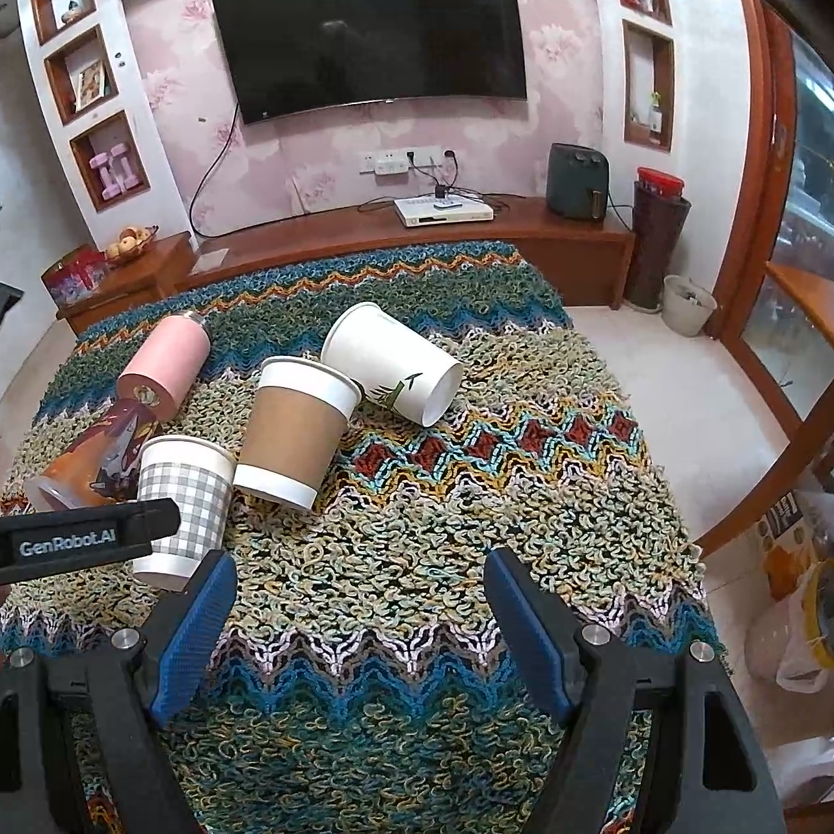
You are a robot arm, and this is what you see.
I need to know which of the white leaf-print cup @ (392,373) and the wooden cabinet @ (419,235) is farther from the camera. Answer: the wooden cabinet
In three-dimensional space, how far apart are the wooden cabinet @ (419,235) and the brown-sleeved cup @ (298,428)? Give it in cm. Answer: about 117.2 cm
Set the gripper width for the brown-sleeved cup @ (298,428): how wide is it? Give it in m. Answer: about 0.059 m
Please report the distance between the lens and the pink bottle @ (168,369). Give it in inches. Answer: about 12.4 in
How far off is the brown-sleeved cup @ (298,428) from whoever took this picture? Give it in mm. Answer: about 234 mm
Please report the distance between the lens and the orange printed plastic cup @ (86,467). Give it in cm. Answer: about 23.4 cm
